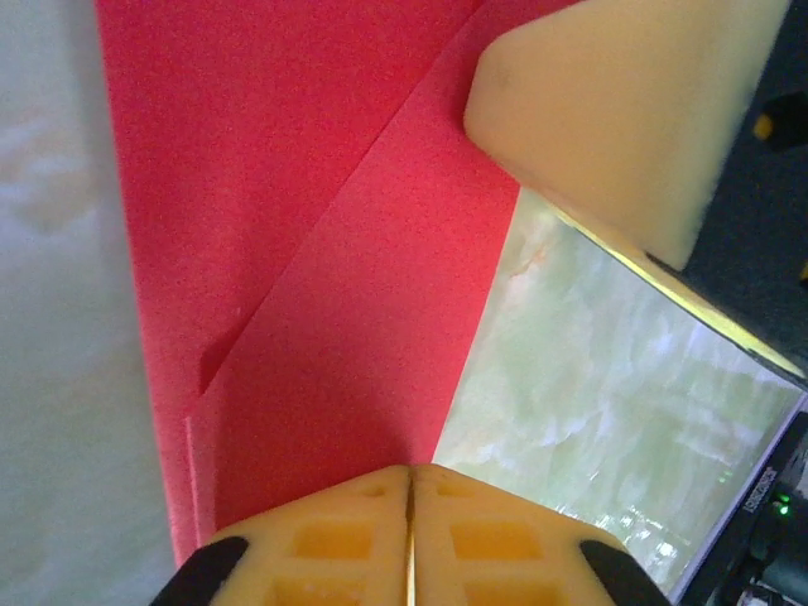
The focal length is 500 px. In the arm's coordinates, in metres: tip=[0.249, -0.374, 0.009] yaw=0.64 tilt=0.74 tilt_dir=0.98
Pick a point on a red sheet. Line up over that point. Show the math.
Red sheet: pixel (318, 217)
Where the gripper would land: (409, 457)
Offset right in the image ~ -0.018 m
Offset up in the image ~ 0.047 m
Image right, in the arm's axes = (cos(yaw), sin(yaw)) = (cos(0.64), sin(0.64)) = (0.802, 0.597)
Image up, in the arm's axes = (-sin(yaw), cos(yaw)) = (-0.597, 0.802)
Move = offset right * image right + offset up * image up = -0.018 * (0.802, 0.597) + 0.047 * (-0.597, 0.802) = (-0.042, 0.027) m
Target = tip + move = (0.249, -0.374) + (-0.042, 0.027) = (0.207, -0.347) m
Length of the move = sqrt((-0.042)**2 + 0.027**2) = 0.050 m
Lined up before the move (within 0.02 m)? 0.050 >= 0.02, so no
